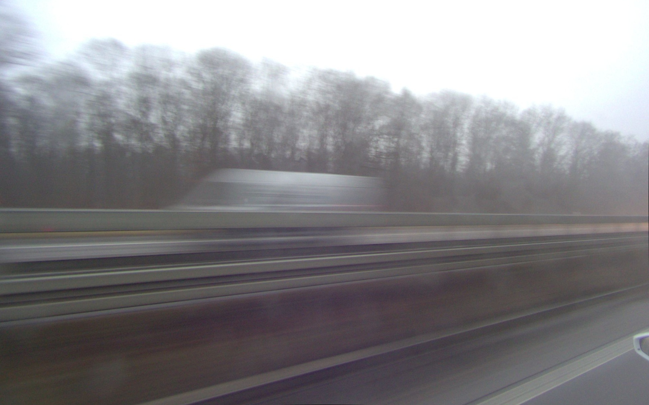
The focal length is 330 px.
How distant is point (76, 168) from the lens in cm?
285

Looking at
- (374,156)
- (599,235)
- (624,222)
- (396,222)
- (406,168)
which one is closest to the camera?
(396,222)

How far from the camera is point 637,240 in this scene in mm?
8884

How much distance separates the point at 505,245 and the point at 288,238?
157 inches

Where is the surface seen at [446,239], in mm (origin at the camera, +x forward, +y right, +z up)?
(6154, 2203, -620)

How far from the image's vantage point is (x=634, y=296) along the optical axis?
231 inches

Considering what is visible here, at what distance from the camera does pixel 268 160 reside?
41.6 meters

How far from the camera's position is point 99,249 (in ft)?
9.79

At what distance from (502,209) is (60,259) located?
652 centimetres

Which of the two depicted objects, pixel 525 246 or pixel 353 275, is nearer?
pixel 353 275

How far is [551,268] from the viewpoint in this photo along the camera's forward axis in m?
7.00

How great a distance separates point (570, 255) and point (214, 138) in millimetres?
38440

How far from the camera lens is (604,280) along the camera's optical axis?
614 centimetres

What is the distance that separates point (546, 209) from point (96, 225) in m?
7.88

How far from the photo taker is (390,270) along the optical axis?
174 inches

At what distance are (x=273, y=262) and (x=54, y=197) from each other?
2013 mm

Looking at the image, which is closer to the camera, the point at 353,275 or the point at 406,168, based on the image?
the point at 353,275

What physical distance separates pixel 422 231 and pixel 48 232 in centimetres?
451

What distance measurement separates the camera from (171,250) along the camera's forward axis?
3.59 m

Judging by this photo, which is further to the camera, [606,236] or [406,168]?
[406,168]

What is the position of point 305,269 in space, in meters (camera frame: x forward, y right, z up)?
(3.77, -0.24, -0.70)

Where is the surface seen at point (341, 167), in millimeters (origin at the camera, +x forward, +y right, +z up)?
(43108, 1824, 4716)

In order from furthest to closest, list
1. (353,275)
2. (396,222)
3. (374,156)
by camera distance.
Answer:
(374,156), (396,222), (353,275)
